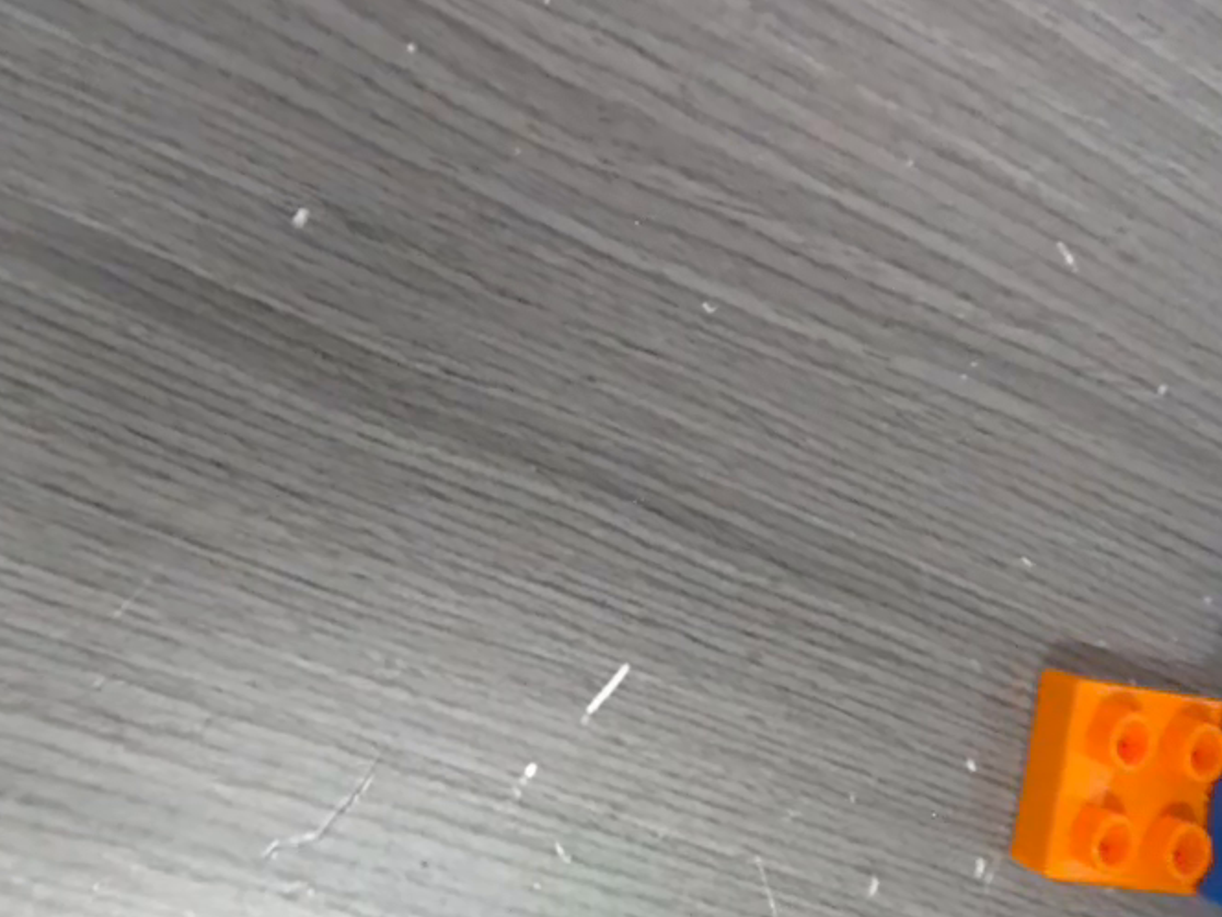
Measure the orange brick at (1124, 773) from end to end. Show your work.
Physical size ≈ 3.1 cm
Edges: (1104, 883), (1141, 688)
Size in the image = √((1141 - 1104)² + (883 - 688)²) = 198 px
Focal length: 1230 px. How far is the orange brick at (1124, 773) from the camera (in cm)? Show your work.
Depth = focal length × physical size / size in the image = 1230 × 3.1 / 198 = 19.3 cm
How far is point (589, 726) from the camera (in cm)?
18.7
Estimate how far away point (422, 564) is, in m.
0.178
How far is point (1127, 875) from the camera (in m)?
0.207
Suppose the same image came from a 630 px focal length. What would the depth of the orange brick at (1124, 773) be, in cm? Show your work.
Depth = focal length × physical size / size in the image = 630 × 3.1 / 198 = 9.9 cm
